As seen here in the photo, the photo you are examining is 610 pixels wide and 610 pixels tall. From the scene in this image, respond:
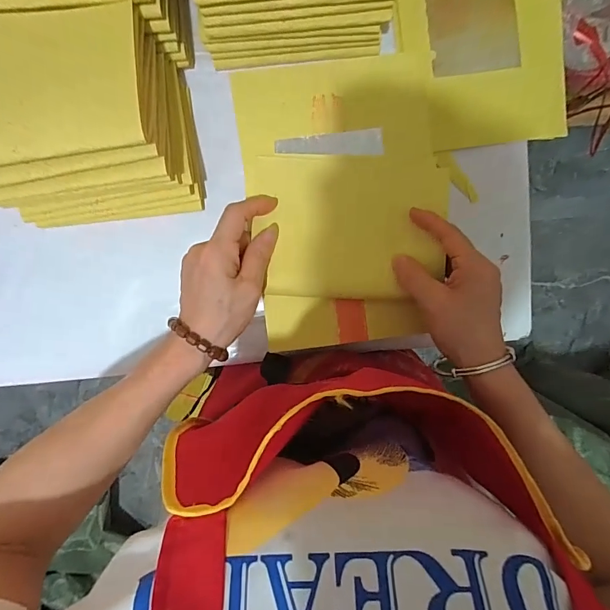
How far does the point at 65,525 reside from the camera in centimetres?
27.7

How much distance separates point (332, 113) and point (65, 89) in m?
0.201

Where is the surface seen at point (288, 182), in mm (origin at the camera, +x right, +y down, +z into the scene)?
(-13, -102, 331)

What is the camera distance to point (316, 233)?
327 millimetres

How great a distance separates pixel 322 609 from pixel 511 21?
1.644ft

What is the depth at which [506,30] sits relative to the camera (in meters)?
0.395

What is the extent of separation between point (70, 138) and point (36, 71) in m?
0.052

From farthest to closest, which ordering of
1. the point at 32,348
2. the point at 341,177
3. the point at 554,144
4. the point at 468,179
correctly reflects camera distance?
the point at 554,144
the point at 32,348
the point at 468,179
the point at 341,177

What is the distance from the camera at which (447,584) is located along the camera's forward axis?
147 millimetres

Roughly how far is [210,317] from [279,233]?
92 mm

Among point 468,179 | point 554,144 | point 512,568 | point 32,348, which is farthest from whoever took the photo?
point 554,144

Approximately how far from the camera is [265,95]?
0.328 meters

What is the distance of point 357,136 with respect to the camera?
1.086 ft

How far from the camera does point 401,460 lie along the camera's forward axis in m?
0.198

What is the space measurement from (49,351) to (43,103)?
0.289m

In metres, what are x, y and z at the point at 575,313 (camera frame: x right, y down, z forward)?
(0.918, 0.028, 1.353)

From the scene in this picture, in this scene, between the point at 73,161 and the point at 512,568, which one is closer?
the point at 512,568

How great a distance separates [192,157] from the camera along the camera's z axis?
37.6cm

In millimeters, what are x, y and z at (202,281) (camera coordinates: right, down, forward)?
(-74, -17, 288)

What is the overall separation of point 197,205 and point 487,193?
0.291m

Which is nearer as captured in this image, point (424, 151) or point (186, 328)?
point (186, 328)

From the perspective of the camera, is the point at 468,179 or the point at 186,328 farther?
the point at 468,179

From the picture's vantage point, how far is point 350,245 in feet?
1.070
